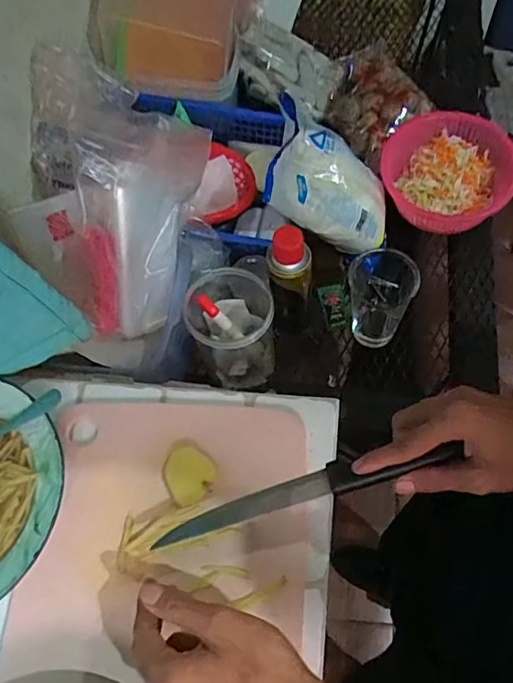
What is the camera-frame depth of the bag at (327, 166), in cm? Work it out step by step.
Edges: (284, 93), (378, 248)
Actual size parallel to the image plane ≈ 24.1 cm
Size in the image = √((378 − 284)² + (248 − 93)²) = 181 px
Focal length ≈ 510 px
Depth = focal length × actual size ÷ size in the image = 510 × 24.1 ÷ 181 = 67.9 cm
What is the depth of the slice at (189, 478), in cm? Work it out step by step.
Edges: (187, 441), (187, 507)
Actual size parallel to the image plane ≈ 5.9 cm
Size in the image = 507 − 441 = 66 px
Depth = focal length × actual size ÷ size in the image = 510 × 5.9 ÷ 66 = 45.6 cm
